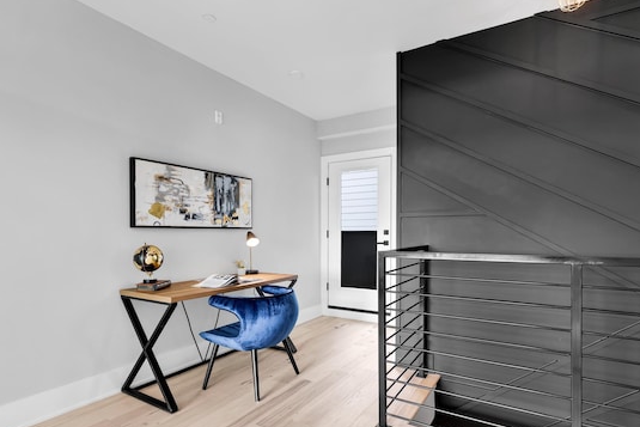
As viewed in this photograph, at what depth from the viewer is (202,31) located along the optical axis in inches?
102

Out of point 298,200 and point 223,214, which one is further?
point 298,200

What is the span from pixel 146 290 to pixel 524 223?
2.59m

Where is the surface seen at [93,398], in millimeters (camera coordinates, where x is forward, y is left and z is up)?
(2200, 1477, -1212)

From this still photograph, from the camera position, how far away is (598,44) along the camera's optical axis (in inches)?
90.7

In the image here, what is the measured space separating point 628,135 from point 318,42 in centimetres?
214

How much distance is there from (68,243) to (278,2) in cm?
201

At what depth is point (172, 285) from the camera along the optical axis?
8.55 feet

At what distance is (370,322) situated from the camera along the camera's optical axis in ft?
13.7

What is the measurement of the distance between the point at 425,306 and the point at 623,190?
4.78 ft

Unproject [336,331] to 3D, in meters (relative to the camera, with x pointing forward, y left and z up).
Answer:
(3.79, -0.18, -1.30)

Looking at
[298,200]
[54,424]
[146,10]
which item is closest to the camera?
[54,424]

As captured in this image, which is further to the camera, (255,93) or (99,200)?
(255,93)

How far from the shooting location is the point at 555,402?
2.28 metres

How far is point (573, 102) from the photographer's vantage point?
2346mm

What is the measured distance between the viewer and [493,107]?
2.58 meters

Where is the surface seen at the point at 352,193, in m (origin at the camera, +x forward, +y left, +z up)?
(4.40, -0.40, 0.25)

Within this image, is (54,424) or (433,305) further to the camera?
(433,305)

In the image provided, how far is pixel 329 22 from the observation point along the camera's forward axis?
99.1 inches

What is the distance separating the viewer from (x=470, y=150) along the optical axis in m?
2.64

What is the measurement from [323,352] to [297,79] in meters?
2.57

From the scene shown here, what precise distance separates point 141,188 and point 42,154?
598 mm

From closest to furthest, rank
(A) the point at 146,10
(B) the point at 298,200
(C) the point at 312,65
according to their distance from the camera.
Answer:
(A) the point at 146,10 → (C) the point at 312,65 → (B) the point at 298,200
